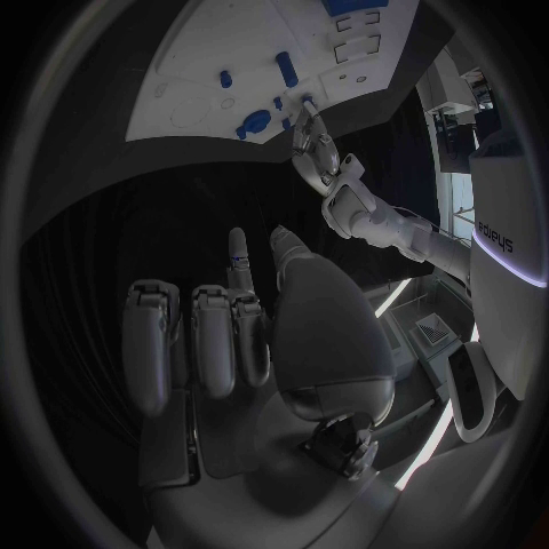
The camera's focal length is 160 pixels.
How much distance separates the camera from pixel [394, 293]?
153.3 centimetres.
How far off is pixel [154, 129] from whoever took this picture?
15.1 centimetres.
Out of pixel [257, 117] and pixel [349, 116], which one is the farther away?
Pixel [349, 116].
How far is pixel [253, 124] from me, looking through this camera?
26.1 centimetres.
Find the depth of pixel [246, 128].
27.1 centimetres.
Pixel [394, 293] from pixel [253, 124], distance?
205.7 centimetres.
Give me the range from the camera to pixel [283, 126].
32.0 centimetres.
